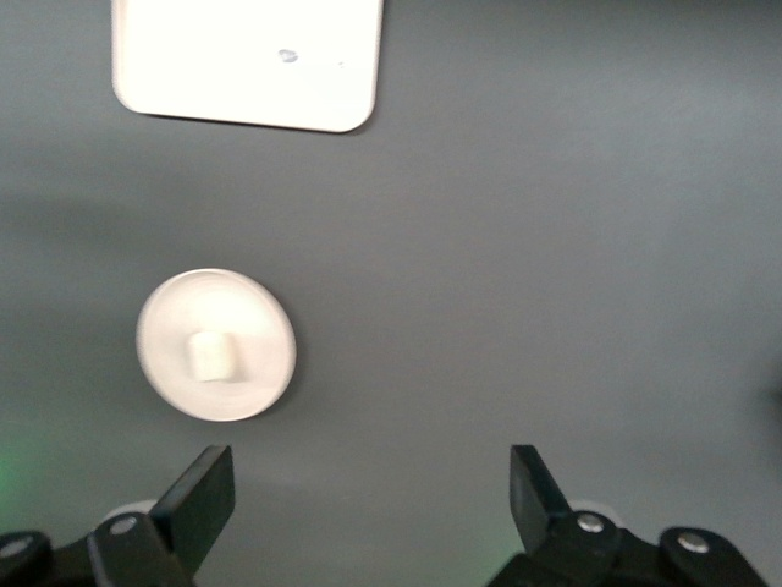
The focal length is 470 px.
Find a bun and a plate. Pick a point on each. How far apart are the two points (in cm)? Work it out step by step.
Bun: pixel (211, 356), depth ≈ 58.5 cm
Plate: pixel (252, 385), depth ≈ 60.9 cm
Offset in the image plane ≈ 5.9 cm
Depth offset = 60.9 − 58.5 = 2.4 cm
Total distance = √(offset in the image plane² + depth offset²) = √(5.9² + 2.4²) = 6.4 cm
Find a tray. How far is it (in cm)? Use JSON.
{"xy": [244, 61], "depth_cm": 54.5}
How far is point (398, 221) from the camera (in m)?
0.568
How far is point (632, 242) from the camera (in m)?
0.552
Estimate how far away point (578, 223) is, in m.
0.553
